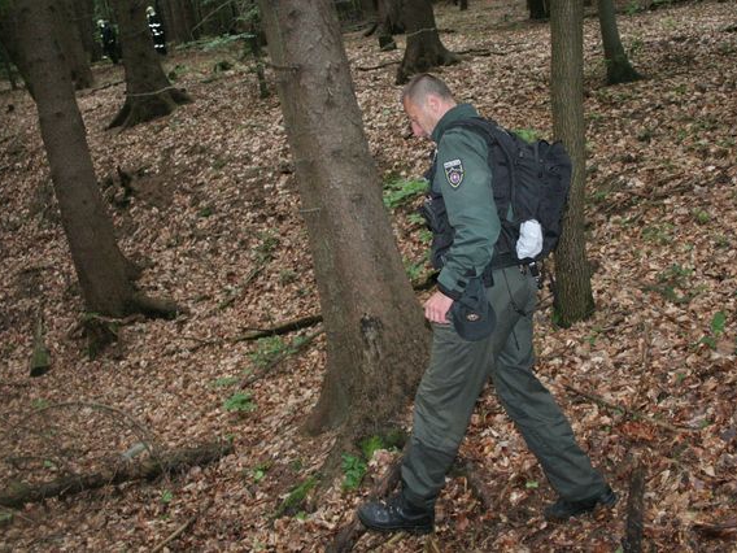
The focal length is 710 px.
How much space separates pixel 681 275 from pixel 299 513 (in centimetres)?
369

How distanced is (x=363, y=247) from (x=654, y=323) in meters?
2.36

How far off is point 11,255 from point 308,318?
7.34m

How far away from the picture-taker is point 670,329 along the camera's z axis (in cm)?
537

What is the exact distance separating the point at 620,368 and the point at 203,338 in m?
5.29

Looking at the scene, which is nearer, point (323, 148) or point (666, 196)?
point (323, 148)

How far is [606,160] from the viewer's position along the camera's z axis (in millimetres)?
8390

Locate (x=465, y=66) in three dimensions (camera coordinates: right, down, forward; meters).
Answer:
(1.89, -4.11, 13.94)

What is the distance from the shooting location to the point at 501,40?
16613 mm

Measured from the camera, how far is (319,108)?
495 centimetres

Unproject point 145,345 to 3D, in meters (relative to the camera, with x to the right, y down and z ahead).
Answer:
(-2.83, 0.88, 9.12)

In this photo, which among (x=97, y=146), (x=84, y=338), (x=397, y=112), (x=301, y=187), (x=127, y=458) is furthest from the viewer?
(x=97, y=146)

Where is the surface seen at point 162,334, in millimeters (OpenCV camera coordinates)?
(-2638, 741, 9211)

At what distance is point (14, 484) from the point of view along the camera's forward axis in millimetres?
6282

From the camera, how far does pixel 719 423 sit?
4247 millimetres

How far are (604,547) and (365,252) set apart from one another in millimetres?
2481

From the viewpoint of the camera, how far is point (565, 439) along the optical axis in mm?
3907

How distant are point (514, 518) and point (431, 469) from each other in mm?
614

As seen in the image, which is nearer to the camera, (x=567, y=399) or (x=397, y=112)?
(x=567, y=399)

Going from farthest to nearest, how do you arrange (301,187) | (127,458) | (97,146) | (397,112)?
(97,146) → (397,112) → (127,458) → (301,187)

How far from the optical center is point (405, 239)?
868 centimetres

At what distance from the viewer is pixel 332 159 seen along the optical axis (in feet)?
16.4

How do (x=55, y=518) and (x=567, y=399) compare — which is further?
(x=55, y=518)
